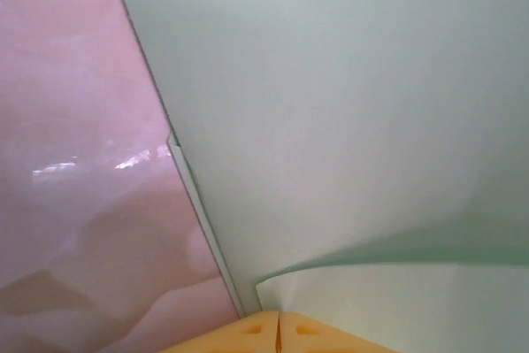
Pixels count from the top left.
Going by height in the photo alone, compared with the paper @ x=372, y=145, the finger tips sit lower.
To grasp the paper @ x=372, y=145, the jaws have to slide right.
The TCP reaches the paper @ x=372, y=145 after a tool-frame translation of 2.6 cm right, 4.3 cm up and 2.7 cm forward.
